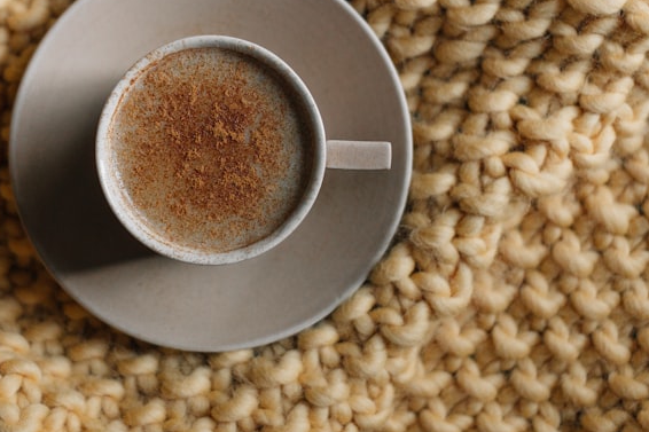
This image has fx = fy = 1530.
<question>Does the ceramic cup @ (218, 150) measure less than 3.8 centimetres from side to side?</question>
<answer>Nope.</answer>
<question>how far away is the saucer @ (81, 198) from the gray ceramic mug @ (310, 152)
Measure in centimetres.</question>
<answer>9.1 centimetres.</answer>
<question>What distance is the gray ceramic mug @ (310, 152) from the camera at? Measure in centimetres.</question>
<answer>54.0 centimetres.</answer>
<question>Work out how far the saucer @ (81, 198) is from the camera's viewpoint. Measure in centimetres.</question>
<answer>57.2 centimetres.</answer>
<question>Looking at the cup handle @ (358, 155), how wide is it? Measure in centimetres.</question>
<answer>1.0 centimetres.</answer>
